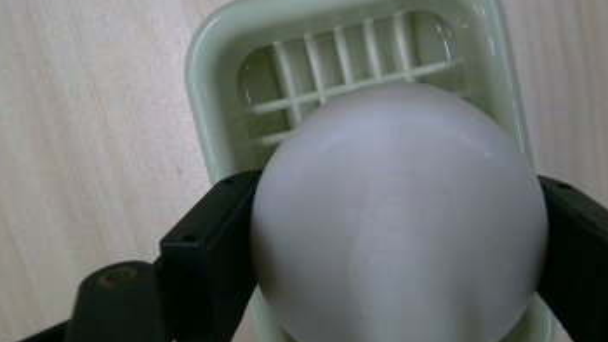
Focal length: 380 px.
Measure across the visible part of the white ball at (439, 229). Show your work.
True size ≈ 6.0 cm
Edges: (252, 229), (546, 229)
Size in pixels = 546 - 252 = 294 px
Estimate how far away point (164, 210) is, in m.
0.14
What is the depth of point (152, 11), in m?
0.13
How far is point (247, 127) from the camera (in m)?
0.10
